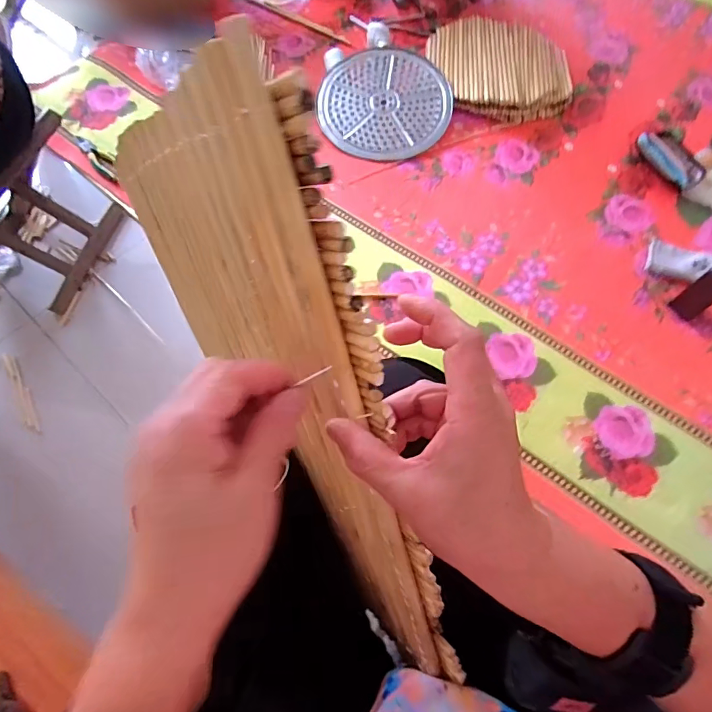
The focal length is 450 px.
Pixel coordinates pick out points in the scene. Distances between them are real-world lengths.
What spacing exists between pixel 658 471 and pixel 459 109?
2.957 ft

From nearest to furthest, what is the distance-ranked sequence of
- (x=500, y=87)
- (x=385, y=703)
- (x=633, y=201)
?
1. (x=385, y=703)
2. (x=633, y=201)
3. (x=500, y=87)

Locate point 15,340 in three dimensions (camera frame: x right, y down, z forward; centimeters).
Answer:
(-66.3, -3.0, 87.6)

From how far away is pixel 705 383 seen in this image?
805 mm

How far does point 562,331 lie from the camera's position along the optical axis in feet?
2.814

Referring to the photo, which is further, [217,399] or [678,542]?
[678,542]

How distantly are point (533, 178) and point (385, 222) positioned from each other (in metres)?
0.354

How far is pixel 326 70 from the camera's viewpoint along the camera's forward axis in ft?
3.765

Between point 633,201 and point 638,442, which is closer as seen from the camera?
point 638,442

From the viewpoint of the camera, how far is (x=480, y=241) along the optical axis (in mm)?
951

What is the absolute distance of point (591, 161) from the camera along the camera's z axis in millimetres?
1037

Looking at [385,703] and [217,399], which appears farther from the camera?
[385,703]

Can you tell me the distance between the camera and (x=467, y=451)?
0.689ft

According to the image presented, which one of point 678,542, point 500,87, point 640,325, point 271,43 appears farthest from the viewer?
point 271,43

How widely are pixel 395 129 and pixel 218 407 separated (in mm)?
1047

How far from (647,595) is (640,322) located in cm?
77.4

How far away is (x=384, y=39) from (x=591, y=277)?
0.818m

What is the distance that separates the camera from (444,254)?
93.4cm

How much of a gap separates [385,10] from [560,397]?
1191 mm

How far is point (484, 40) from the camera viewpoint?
3.769 feet

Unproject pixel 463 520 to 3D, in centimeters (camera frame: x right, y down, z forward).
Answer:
(5.1, 7.7, 21.2)

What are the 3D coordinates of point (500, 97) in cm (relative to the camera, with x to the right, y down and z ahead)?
(34.3, -61.1, 106.6)

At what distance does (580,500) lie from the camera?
2.394 ft
